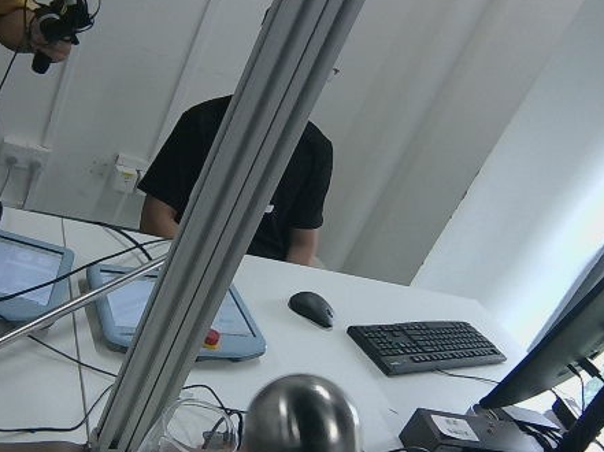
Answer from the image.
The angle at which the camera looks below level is 18 degrees.
